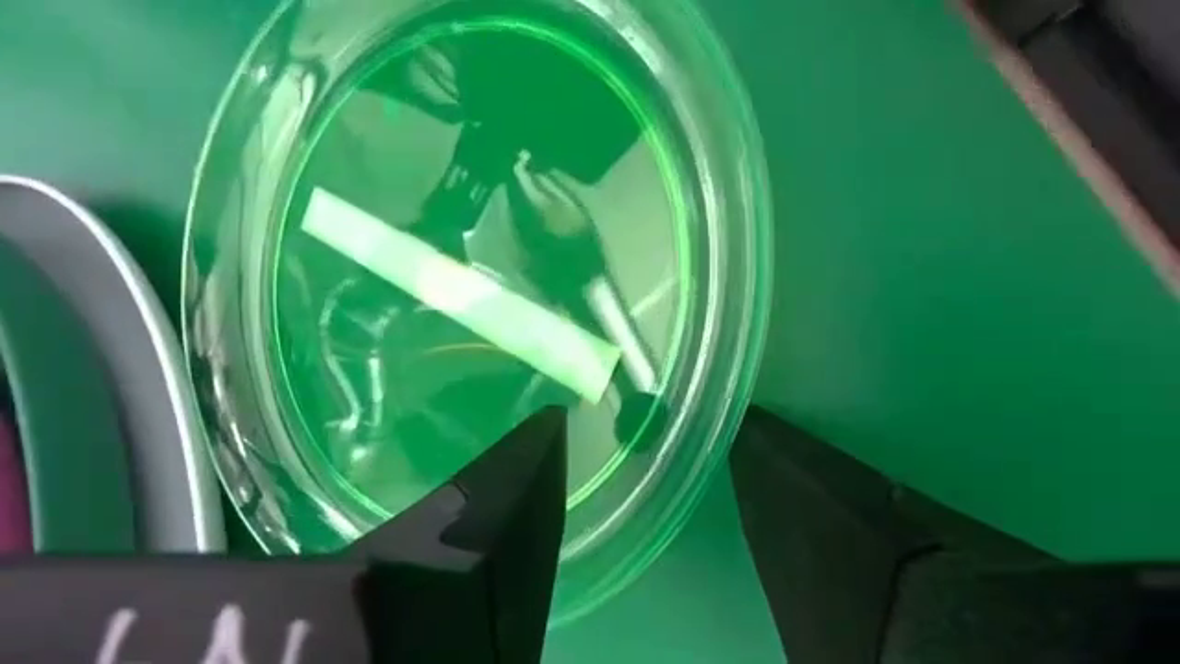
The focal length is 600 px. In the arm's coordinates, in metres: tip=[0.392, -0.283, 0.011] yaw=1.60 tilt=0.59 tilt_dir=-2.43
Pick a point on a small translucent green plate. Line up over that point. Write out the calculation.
Small translucent green plate: pixel (513, 83)
Where the gripper would land: (651, 443)
Offset right in the image: about -0.028 m
Offset up in the image: about 0.074 m
Image right, in the arm's axes = (cos(yaw), sin(yaw)) = (cos(1.60), sin(1.60)) = (-0.029, 1.000)
Image up, in the arm's axes = (-sin(yaw), cos(yaw)) = (-1.000, -0.029)
Move = offset right * image right + offset up * image up = -0.028 * (-0.029, 1.000) + 0.074 * (-1.000, -0.029) = (-0.073, -0.030) m
Goal = tip + move = (0.392, -0.283) + (-0.073, -0.030) = (0.319, -0.313) m
Distance to move = sqrt((-0.073)^2 + (-0.030)^2) = 0.079 m
Lined up before the move (within 0.02 m)? 0.079 >= 0.02, so no
